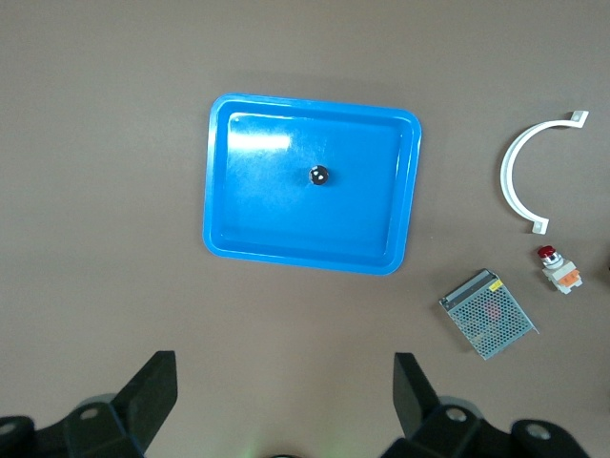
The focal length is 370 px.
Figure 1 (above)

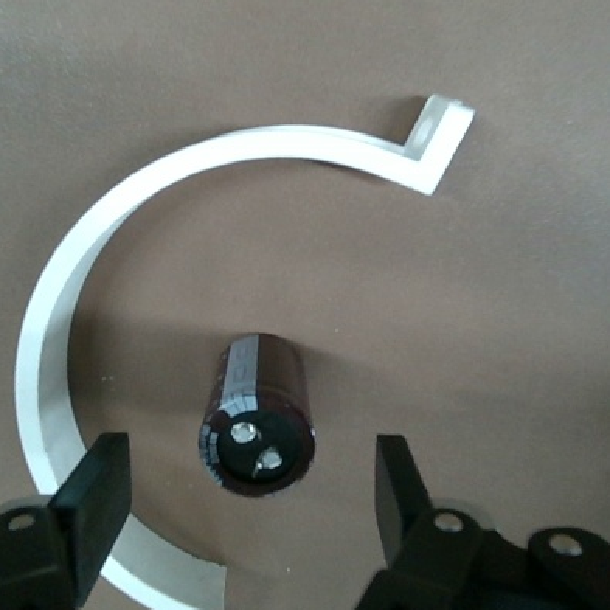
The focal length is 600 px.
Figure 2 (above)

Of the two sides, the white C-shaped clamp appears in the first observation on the right.
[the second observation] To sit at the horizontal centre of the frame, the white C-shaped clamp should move right.
